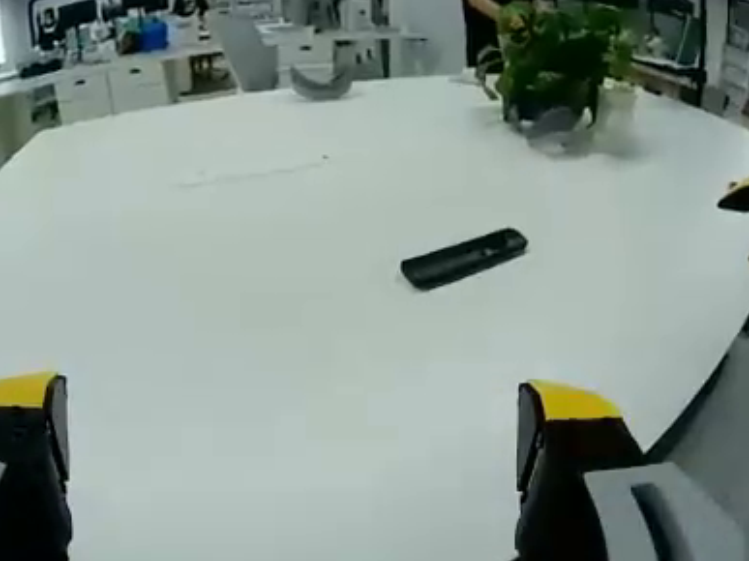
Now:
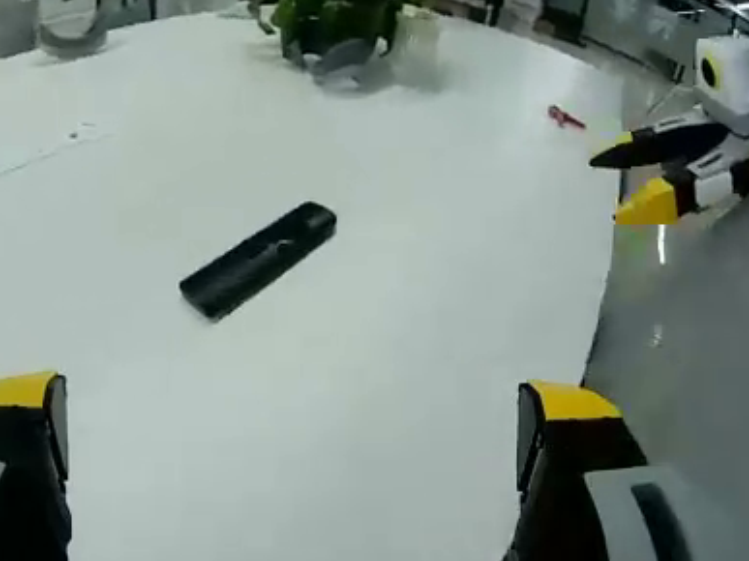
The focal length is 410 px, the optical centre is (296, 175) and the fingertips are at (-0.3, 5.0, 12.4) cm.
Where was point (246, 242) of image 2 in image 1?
[457, 246]
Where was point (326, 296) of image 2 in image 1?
[509, 293]
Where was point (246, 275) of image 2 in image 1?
[454, 266]
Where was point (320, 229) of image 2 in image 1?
[515, 248]
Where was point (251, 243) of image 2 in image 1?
[461, 246]
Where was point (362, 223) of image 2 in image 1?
[551, 251]
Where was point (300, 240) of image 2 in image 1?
[500, 252]
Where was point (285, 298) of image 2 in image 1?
[480, 291]
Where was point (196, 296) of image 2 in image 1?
[412, 273]
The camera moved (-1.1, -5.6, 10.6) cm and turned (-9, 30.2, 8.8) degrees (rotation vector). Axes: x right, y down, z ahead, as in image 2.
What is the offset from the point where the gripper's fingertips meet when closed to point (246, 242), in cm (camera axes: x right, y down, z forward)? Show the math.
In image 1: (457, 246)
Lens distortion: small
With the camera's turn undone = (457, 246) rotated by (9, -30.2, -8.8) degrees = (236, 170)
Disparity in y = 170 - 242 = -72 px
Pixels from centre = 170 - 175 = -5 px
Depth = (focal length * move down - pixels from centre * move ahead) / disparity = (410 * (-5.6) - (-5) * 10.6) / (-72) = (-2296 - (-53)) / (-72) = -2243 / (-72) = 31.2 cm
Right of the camera = (x - centre x) * depth / focal length = (246 - 296) * 31.2 / 410 = -3.8 cm
Down from the camera = (y - centre y) * depth / focal length = (242 - 175) * 31.2 / 410 = 5.1 cm
Offset = (right, down, depth) - fingertips = (-3.8, 5.1, 31.2) - (-0.3, 5.0, 12.4) = (-3.5, 0.1, 18.8) cm
If I closed now, would that point be between the fingertips? no
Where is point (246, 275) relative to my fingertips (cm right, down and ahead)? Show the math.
In image 1: (454, 266)
Lens distortion: small
With the camera's turn undone = (454, 266) rotated by (9, -30.2, -8.8) degrees = (236, 189)
Disparity in y = 189 - 275 = -86 px
Pixels from centre = 189 - 175 = 14 px
Depth = (focal length * move down - pixels from centre * move ahead) / disparity = (410 * (-5.6) - 14 * 10.6) / (-86) = (-2296 - 148.4) / (-86) = -2444.4 / (-86) = 28.4 cm
Right of the camera ~ -3.5 cm
Down from the camera ~ 7.1 cm
Offset = (right, down, depth) - fingertips = (-3.5, 7.1, 28.4) - (-0.3, 5.0, 12.4) = (-3.2, 2.1, 16.0) cm
If I closed now, would that point be between the fingertips? no
